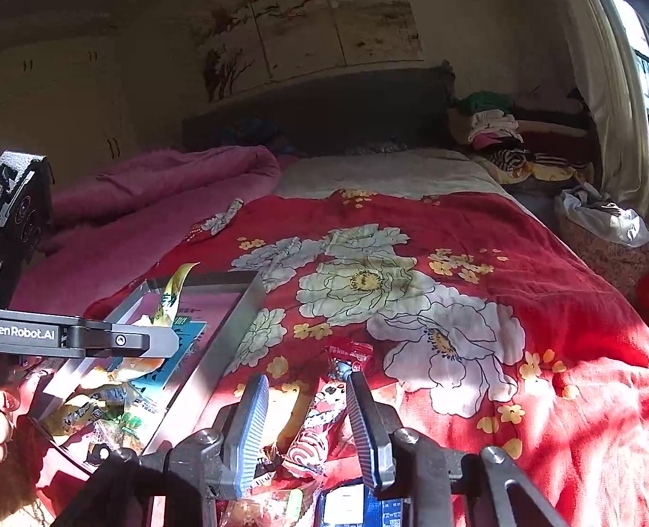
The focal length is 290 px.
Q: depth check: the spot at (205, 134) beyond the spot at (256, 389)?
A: yes
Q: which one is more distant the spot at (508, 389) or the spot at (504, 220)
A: That would be the spot at (504, 220).
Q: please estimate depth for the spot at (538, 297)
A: 0.227 metres or so.
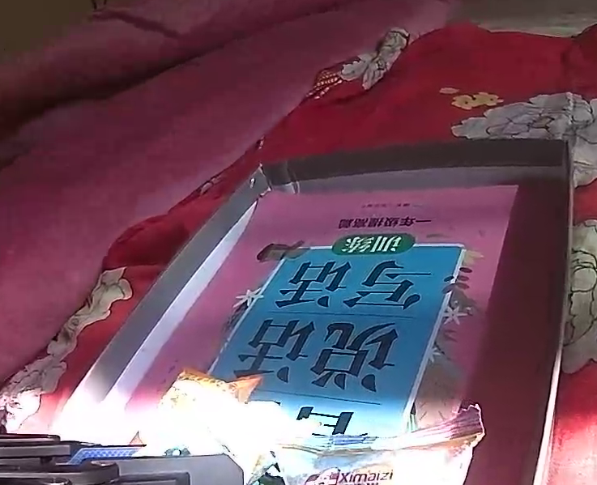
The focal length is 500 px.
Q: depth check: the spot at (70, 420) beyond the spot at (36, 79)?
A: no
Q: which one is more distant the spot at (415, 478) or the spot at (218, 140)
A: That would be the spot at (218, 140).
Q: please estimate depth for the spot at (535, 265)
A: 0.221 metres or so.
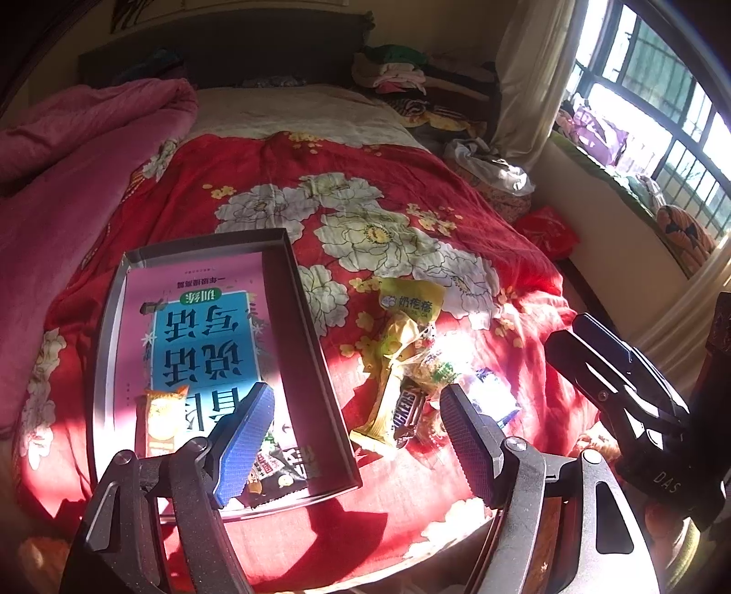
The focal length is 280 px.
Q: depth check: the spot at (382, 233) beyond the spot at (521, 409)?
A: yes
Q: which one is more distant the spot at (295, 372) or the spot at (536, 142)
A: That would be the spot at (536, 142).
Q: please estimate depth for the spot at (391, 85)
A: 1.195 metres or so.
